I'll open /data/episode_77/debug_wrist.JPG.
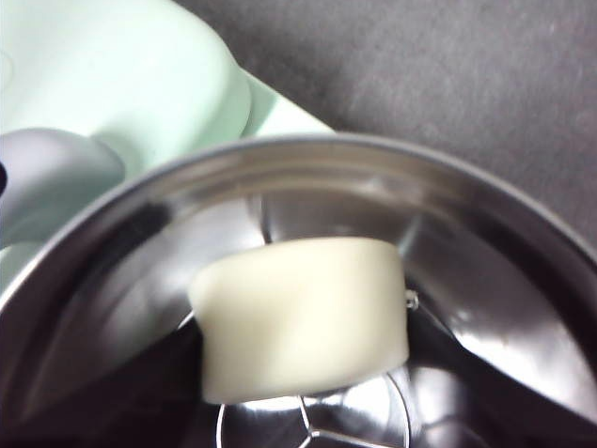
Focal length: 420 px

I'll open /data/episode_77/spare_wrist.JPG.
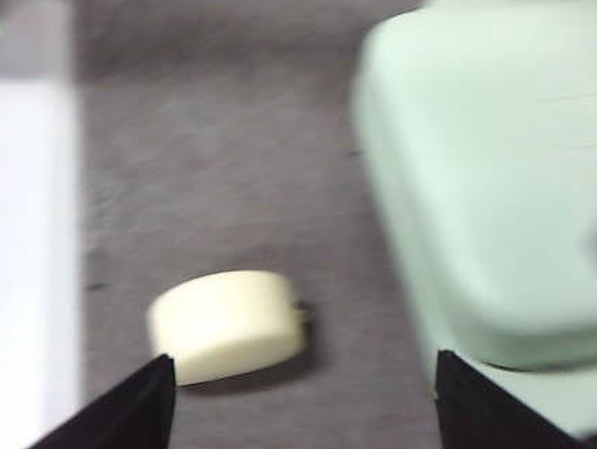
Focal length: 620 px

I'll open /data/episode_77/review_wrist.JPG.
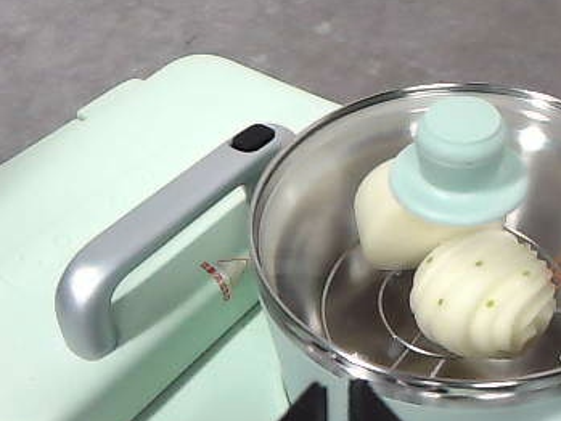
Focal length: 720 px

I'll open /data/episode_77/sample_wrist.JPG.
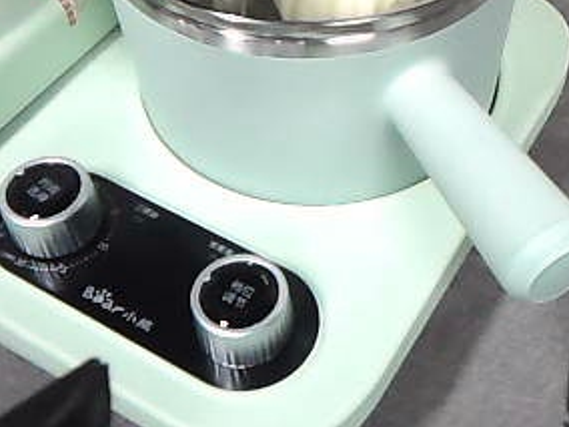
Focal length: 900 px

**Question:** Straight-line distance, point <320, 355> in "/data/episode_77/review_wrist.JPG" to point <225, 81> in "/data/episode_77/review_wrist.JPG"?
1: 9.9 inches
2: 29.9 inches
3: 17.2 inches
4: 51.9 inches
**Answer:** 1

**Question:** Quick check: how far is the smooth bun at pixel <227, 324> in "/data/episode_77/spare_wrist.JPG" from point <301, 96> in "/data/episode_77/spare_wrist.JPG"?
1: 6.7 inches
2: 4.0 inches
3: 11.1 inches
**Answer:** 1

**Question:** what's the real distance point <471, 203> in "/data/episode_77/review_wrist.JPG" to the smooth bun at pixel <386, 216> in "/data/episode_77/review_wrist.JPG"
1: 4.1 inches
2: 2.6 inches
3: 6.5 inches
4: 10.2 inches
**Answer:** 2

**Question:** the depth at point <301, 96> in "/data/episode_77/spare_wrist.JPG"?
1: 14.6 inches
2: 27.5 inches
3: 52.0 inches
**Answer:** 1

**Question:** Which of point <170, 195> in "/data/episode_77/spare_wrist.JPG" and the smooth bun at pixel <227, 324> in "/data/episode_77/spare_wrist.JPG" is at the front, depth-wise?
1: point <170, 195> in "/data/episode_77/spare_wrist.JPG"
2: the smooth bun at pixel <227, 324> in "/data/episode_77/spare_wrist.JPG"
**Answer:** 2

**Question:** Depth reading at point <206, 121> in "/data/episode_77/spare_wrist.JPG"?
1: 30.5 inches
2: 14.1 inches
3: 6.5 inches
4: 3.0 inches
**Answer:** 2

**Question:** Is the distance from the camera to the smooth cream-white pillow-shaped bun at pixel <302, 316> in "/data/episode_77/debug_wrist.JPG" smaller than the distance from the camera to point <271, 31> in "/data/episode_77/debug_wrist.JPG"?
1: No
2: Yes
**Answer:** 2

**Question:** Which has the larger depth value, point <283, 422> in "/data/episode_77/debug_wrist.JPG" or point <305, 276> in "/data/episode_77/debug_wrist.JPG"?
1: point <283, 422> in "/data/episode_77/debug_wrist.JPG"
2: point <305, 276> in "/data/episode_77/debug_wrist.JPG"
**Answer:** 1

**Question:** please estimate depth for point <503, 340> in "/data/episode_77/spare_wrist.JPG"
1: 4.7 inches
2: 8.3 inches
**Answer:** 2

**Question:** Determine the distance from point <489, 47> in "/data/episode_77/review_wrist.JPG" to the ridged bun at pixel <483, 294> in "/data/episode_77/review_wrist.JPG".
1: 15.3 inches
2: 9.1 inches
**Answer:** 1

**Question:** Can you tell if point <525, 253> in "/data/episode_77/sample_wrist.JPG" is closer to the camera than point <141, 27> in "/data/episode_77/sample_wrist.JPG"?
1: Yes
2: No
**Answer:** 1

